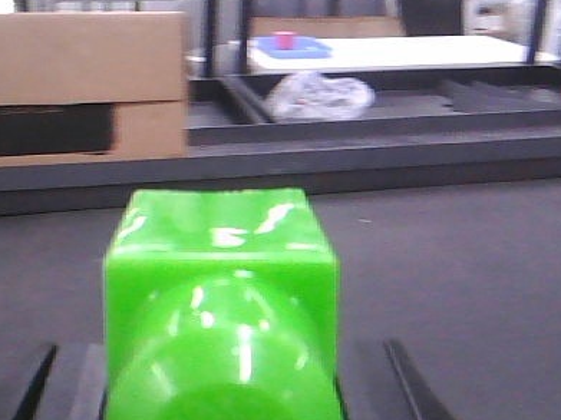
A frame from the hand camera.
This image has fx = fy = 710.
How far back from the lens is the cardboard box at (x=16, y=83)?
937 millimetres
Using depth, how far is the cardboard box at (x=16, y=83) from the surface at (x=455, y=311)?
636 millimetres
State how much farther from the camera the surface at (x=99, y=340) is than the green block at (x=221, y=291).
649 millimetres
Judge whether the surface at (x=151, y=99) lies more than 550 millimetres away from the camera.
yes
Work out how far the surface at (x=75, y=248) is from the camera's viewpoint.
930 millimetres
